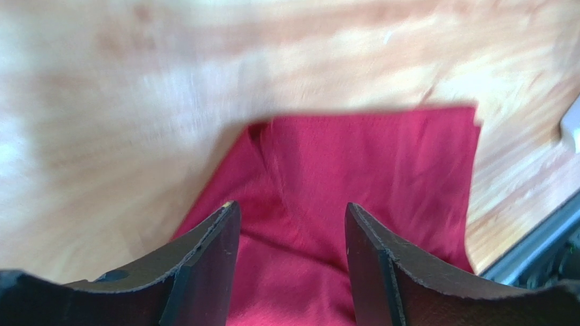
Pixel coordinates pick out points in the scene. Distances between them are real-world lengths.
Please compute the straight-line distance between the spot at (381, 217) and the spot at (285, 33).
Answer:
146 mm.
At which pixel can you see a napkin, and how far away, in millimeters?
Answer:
(365, 165), 231 mm
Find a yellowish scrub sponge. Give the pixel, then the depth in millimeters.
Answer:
I don't see any yellowish scrub sponge in this image.
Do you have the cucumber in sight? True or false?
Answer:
False.
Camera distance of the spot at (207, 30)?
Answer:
158 mm.
